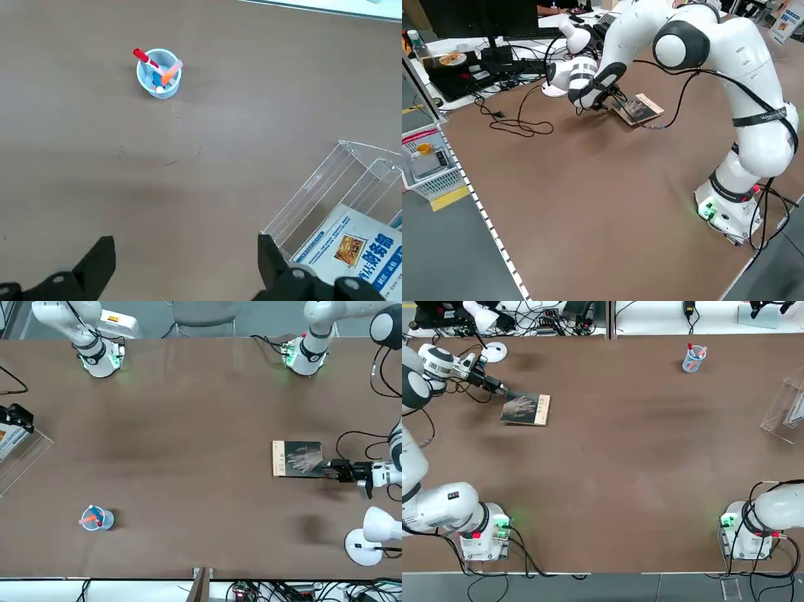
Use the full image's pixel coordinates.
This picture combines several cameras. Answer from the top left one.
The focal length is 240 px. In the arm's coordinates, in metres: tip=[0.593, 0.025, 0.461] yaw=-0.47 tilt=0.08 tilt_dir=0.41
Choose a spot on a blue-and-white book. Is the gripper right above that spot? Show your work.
Blue-and-white book: at (359, 250)
Where the gripper would land: (189, 163)
Gap right in the image: about 0.318 m
Gap up in the image: about -0.150 m
Image right, in the arm's axes = (cos(yaw), sin(yaw)) = (cos(-0.47), sin(-0.47)) = (0.892, -0.453)
Image up, in the arm's axes = (-sin(yaw), cos(yaw)) = (0.453, 0.892)
Move = gap right * image right + gap up * image up = 0.318 * (0.892, -0.453) + (-0.150) * (0.453, 0.892) = (0.216, -0.278) m
Target = tip + move = (0.593, 0.025) + (0.216, -0.278) = (0.809, -0.253) m
Distance to move = sqrt(0.216^2 + (-0.278)^2) = 0.352 m
Lined up (within 0.02 m)? 0.352 >= 0.02, so no
